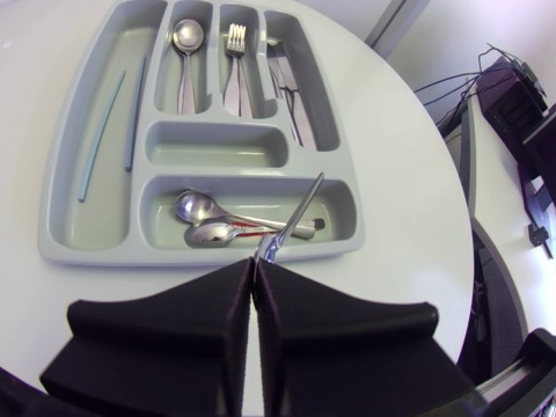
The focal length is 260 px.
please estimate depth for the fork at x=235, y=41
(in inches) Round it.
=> 12 inches
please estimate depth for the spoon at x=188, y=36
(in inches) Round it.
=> 11 inches
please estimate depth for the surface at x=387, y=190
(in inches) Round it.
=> 13 inches
